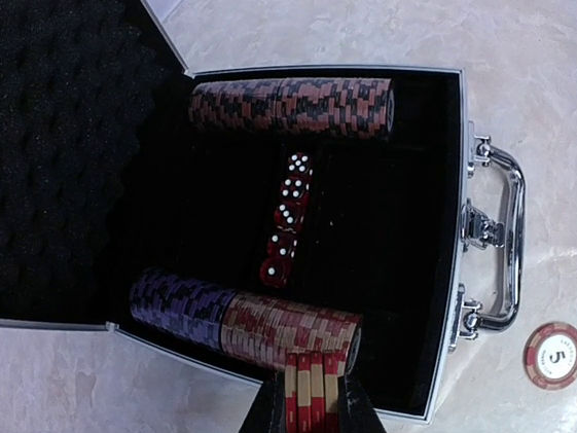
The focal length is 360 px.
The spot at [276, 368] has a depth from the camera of 7 in.
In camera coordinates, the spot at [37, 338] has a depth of 12 in.
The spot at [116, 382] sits 10 in from the camera.
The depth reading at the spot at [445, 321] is 6 in.
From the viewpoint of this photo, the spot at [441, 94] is 8 in away.
